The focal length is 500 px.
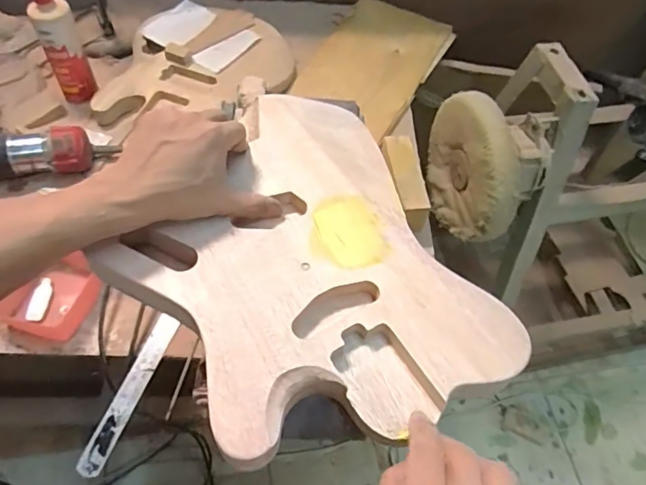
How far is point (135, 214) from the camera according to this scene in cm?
40.3

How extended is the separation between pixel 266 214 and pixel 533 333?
1.123 m

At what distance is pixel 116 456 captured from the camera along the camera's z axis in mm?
1254

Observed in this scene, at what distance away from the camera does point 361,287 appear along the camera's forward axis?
1.430 ft

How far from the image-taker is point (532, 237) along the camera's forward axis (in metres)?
1.034

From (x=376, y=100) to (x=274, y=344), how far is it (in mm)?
724

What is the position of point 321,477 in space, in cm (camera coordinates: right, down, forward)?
(-0.4, 57.9, 124.8)

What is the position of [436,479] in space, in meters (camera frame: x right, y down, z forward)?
(0.065, 0.135, 0.290)

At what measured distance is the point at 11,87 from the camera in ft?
3.070

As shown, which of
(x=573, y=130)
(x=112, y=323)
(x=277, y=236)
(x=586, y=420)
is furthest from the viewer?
(x=586, y=420)

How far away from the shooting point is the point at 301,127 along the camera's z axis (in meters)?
0.539

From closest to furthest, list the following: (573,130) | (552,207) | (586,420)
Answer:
(573,130), (552,207), (586,420)

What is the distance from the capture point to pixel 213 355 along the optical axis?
1.264 feet

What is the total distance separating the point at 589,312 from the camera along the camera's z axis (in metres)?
1.393

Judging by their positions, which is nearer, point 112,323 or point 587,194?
point 112,323

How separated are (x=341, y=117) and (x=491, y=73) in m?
0.745

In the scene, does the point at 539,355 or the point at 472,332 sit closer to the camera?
the point at 472,332

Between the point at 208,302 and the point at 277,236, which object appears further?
the point at 277,236

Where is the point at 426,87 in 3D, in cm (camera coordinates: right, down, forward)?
(24.3, -36.6, 118.4)

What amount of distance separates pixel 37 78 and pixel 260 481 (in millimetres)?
1040

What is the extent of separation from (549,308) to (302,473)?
879 mm

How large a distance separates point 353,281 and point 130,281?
18.8 cm

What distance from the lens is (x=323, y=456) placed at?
127.8 cm
